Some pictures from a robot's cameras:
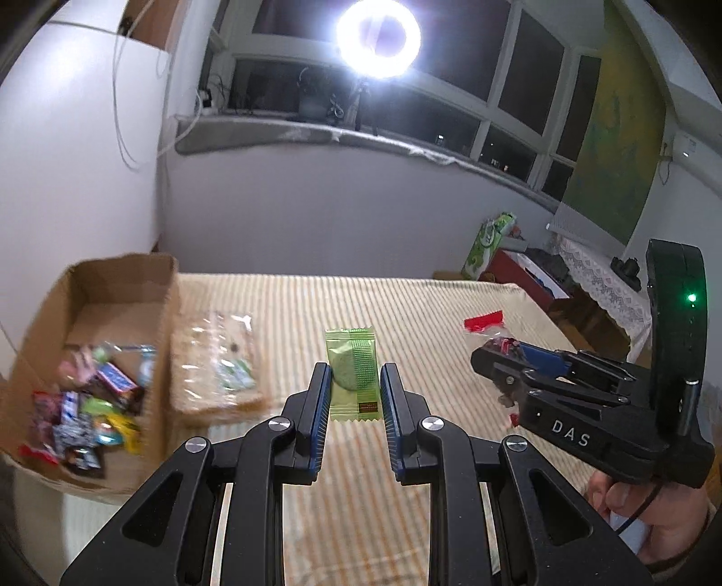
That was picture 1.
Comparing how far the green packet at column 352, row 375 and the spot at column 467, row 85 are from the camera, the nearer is the green packet at column 352, row 375.
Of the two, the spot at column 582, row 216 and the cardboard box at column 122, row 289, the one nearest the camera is the cardboard box at column 122, row 289.
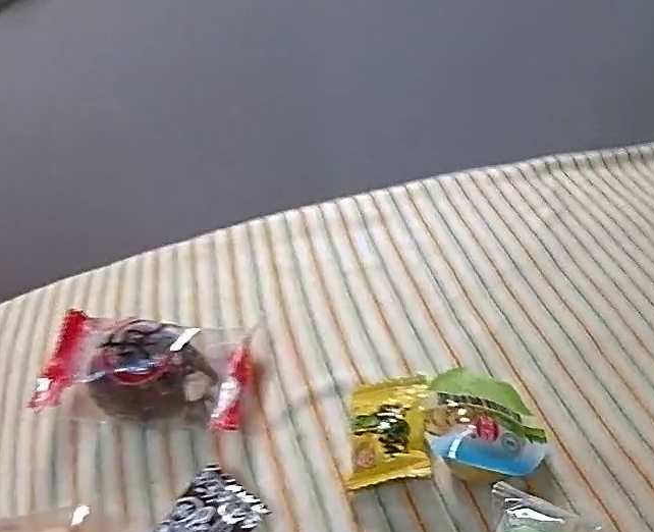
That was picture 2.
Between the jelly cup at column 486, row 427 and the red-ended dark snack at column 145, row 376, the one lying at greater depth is the red-ended dark snack.
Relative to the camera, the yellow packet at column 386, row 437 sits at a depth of 192 millimetres.
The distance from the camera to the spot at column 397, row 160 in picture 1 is 736 millimetres.
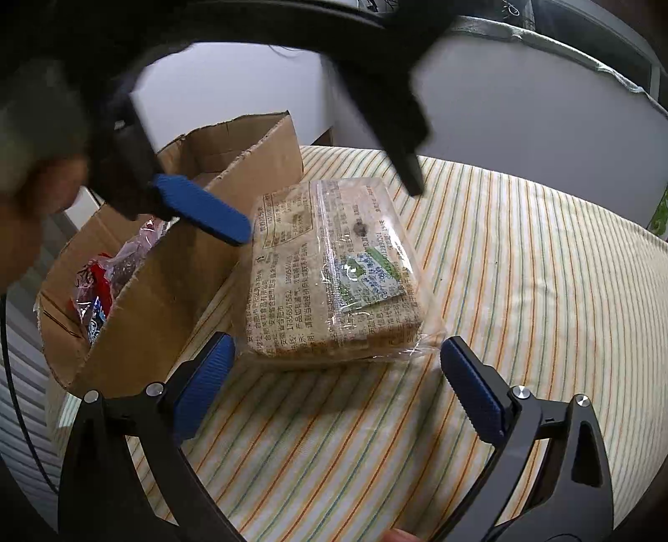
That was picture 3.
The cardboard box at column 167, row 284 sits 112 millimetres from the camera.
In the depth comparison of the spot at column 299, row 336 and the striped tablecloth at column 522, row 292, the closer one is the spot at column 299, row 336.
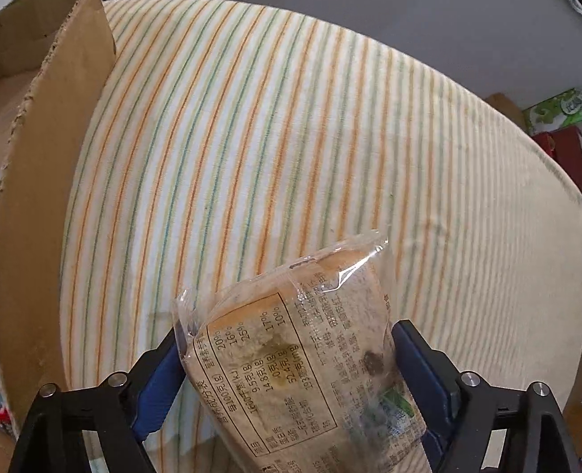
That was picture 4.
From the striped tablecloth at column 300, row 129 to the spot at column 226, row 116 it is 38 millimetres.
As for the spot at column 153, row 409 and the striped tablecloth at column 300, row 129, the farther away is the striped tablecloth at column 300, row 129.
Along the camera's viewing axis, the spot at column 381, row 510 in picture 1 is 169 millimetres out.
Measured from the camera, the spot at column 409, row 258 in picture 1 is 986 millimetres away.
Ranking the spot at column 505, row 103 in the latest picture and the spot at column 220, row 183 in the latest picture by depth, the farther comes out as the spot at column 505, row 103 in the latest picture.
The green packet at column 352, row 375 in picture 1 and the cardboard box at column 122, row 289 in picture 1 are 317 millimetres apart.
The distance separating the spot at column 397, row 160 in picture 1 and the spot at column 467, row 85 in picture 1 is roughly 1194 millimetres.
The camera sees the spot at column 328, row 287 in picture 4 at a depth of 93 millimetres.
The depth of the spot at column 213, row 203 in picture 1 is 659 millimetres.
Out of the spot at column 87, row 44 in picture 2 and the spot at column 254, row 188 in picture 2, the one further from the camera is the spot at column 254, row 188 in picture 2.
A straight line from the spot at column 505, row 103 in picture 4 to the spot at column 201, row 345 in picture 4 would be 985 millimetres long.
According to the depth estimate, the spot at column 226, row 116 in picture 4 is 125 millimetres from the camera.
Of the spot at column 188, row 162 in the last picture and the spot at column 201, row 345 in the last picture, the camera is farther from the spot at column 188, row 162 in the last picture.
